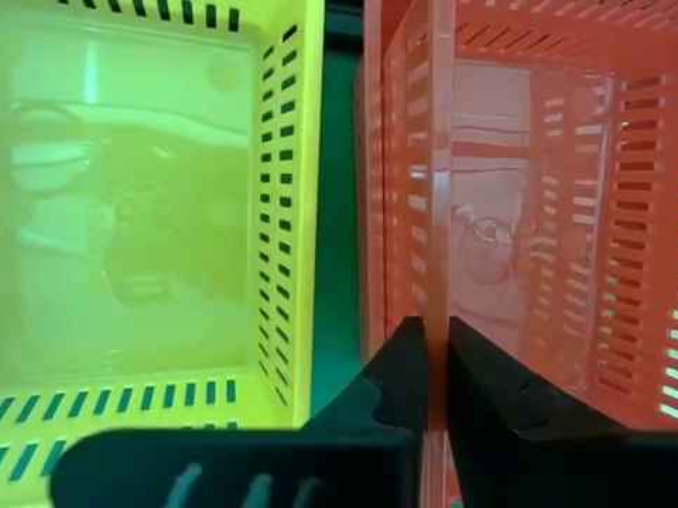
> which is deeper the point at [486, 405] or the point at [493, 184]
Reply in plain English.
Looks like the point at [493, 184].
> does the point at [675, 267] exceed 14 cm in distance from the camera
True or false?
true
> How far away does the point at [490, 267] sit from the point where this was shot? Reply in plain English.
Depth: 19.9 cm.
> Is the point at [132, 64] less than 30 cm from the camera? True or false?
true
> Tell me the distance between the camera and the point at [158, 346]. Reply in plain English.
Its depth is about 17.7 cm.
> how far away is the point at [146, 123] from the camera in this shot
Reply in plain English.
I'd say 16.2 cm.
